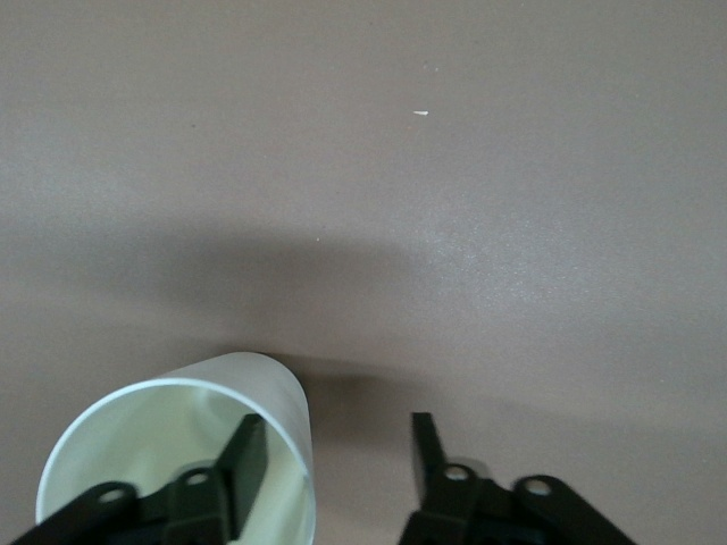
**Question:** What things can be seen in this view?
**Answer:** A white cup and two black gripper fingers are in view over a plain greyish-brown surface.

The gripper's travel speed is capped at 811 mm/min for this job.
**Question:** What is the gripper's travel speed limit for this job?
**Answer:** The travel speed limit is 811 mm/min.

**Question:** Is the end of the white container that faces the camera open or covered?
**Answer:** Open, with no lid

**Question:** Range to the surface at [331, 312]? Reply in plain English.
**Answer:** Estimated at 20 centimeters.

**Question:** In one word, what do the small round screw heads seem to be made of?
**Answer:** Metal

